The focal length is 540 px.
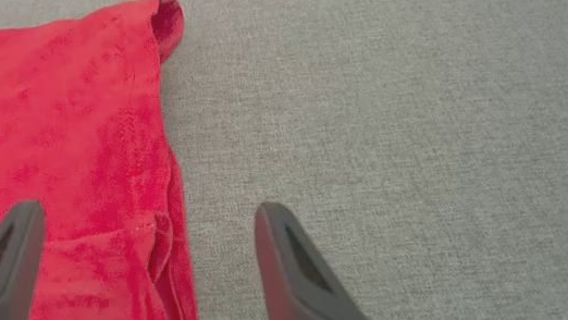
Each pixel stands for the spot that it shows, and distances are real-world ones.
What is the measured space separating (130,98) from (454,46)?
0.522 ft

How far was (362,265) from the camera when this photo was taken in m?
0.204

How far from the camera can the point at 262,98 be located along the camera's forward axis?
0.828 ft

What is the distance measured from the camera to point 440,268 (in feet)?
0.675

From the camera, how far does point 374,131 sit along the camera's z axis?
0.799 feet

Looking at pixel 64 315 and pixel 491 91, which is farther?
pixel 491 91

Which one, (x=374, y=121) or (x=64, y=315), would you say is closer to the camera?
(x=64, y=315)

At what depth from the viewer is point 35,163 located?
0.699ft

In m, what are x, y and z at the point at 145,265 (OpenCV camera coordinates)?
(-0.047, 0.036, 0.182)

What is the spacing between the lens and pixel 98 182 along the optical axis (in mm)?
205

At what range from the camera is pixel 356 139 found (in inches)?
9.43

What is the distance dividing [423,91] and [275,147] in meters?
0.074

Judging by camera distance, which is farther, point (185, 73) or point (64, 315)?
point (185, 73)

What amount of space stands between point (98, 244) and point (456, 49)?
193mm

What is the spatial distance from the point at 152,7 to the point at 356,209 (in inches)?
5.21

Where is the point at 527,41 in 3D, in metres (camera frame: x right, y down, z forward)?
(0.113, -0.057, 0.290)

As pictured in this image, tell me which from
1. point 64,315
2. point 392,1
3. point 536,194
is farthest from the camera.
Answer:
point 392,1

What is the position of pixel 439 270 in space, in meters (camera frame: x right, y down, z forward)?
(0.050, 0.037, 0.205)

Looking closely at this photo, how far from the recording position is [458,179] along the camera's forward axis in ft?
0.757

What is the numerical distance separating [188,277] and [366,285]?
0.060 metres

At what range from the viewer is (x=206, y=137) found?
235 mm

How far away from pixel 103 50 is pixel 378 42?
13.5 cm

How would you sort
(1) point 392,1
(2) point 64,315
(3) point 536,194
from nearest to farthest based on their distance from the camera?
(2) point 64,315
(3) point 536,194
(1) point 392,1
